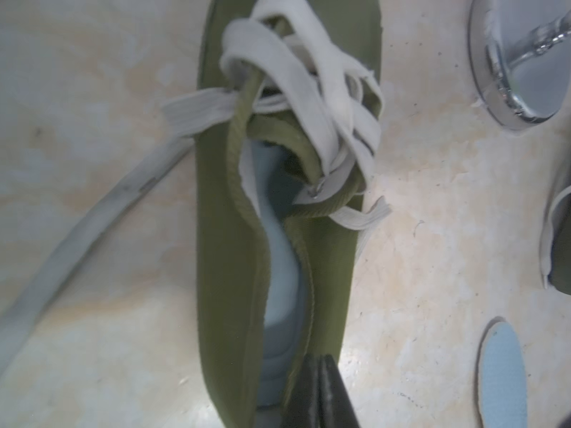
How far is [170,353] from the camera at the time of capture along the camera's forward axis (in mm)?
134

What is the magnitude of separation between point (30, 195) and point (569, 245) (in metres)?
0.447

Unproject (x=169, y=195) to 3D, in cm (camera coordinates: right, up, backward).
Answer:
(-6.2, 0.9, -13.7)

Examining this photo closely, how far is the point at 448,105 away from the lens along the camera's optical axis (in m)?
0.209

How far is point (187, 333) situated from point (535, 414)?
41.7 centimetres

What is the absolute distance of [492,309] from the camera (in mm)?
228

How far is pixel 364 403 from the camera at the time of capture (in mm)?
174

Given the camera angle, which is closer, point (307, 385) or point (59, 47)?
point (307, 385)

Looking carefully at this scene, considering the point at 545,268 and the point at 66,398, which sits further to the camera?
the point at 545,268

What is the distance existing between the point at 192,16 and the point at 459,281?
28.0cm

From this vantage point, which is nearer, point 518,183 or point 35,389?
point 35,389

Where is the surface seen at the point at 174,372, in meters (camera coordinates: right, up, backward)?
(-0.060, -0.081, -0.135)

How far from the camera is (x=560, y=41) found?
205 millimetres

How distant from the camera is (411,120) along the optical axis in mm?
194

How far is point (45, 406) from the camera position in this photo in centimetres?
11.8

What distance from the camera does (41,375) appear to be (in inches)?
4.65

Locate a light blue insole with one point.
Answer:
(282,266)

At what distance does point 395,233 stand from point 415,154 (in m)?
0.066
